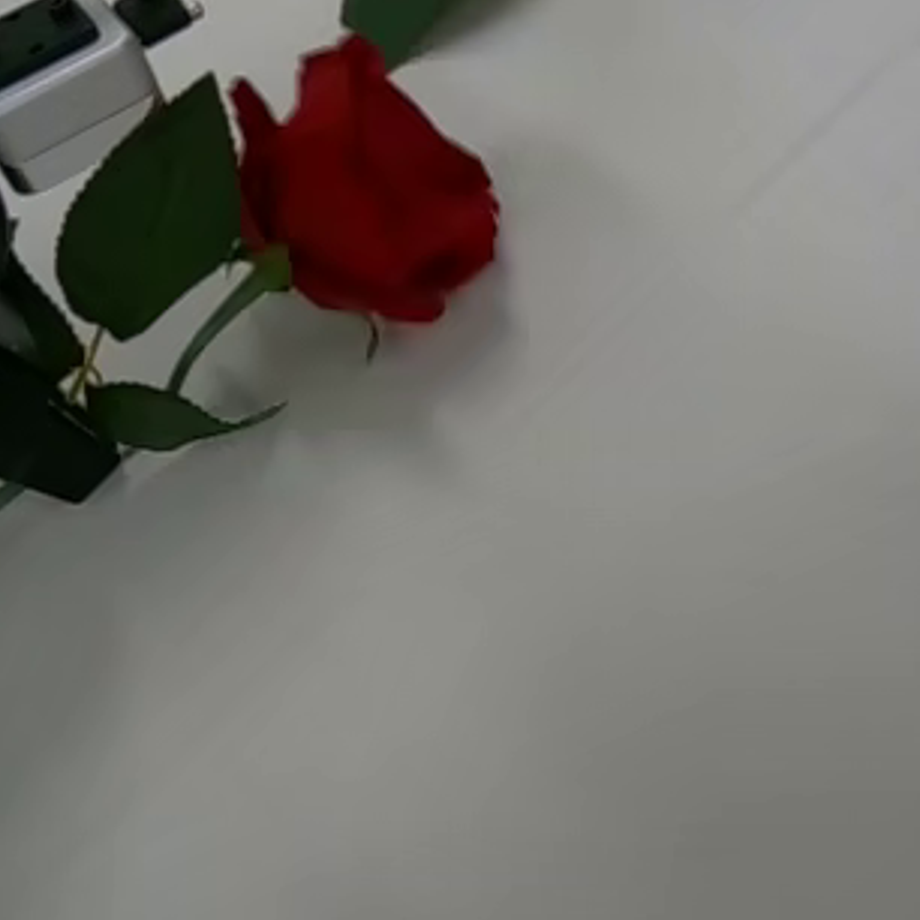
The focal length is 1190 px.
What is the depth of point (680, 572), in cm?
27.9
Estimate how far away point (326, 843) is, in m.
0.27
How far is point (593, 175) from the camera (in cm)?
36.6
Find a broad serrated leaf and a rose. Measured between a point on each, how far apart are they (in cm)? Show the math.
Broad serrated leaf: at (166, 205), depth ≈ 30.1 cm
Rose: at (359, 193), depth ≈ 31.7 cm
Gap across the image ≈ 4.8 cm
Depth gap = 31.7 - 30.1 = 1.6 cm
Straight-line distance = √(gap across the image² + depth gap²) = √(4.8² + 1.6²) = 5.1 cm
